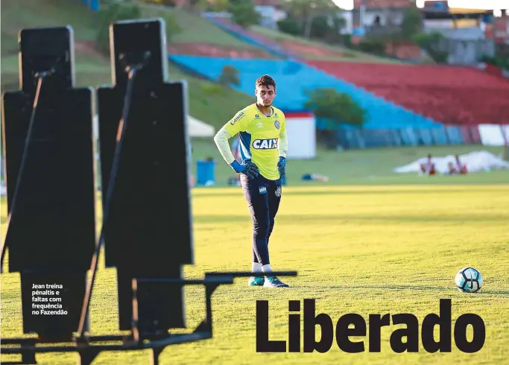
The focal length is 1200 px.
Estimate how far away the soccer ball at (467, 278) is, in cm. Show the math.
Edges: (454, 280), (482, 280)
Physical span ≈ 26.0 cm
Span in pixels = 482 - 454 = 28 px
Distance = focal length · physical span / span in pixels = 1200 · 26.0 / 28 = 1114.3 cm
